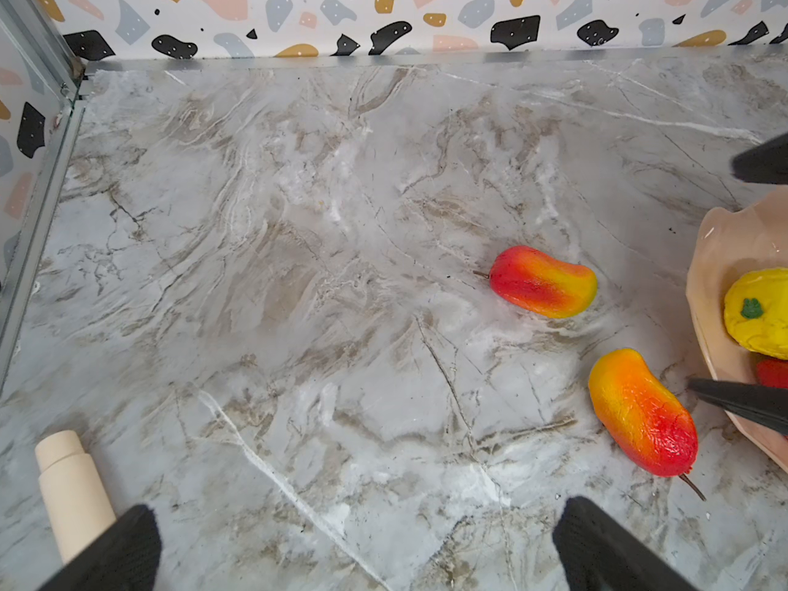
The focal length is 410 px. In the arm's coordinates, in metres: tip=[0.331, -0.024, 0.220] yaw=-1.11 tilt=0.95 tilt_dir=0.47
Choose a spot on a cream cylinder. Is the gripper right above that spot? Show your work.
Cream cylinder: pixel (76, 499)
Spot straight below the gripper: (353, 526)
Gap right in the image ≈ -0.176 m
Gap up in the image ≈ 0.015 m
Image right, in the arm's axes = (cos(yaw), sin(yaw)) = (cos(-1.11), sin(-1.11)) = (0.445, -0.896)
Image up, in the arm's axes = (-sin(yaw), cos(yaw)) = (0.896, 0.445)
Move = gap right * image right + gap up * image up = -0.176 * (0.445, -0.896) + 0.015 * (0.896, 0.445) = (-0.065, 0.164) m
Goal = tip + move = (0.331, -0.024) + (-0.065, 0.164) = (0.266, 0.140) m
Length of the move = sqrt((-0.065)^2 + 0.164^2) = 0.176 m
Lined up (within 0.02 m)? 0.176 >= 0.02, so no
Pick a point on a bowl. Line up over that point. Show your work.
Bowl: pixel (775, 229)
Spot straight below the gripper: (353, 526)
Gap right in the image ≈ 0.338 m
Gap up in the image ≈ 0.195 m
Image right, in the arm's axes = (cos(yaw), sin(yaw)) = (cos(-1.11), sin(-1.11)) = (0.445, -0.896)
Image up, in the arm's axes = (-sin(yaw), cos(yaw)) = (0.896, 0.445)
Move = gap right * image right + gap up * image up = 0.338 * (0.445, -0.896) + 0.195 * (0.896, 0.445) = (0.325, -0.216) m
Goal = tip + move = (0.331, -0.024) + (0.325, -0.216) = (0.656, -0.240) m
Length of the move = sqrt(0.325^2 + (-0.216)^2) = 0.390 m
Already lined up (within 0.02 m)? 0.390 >= 0.02, so no
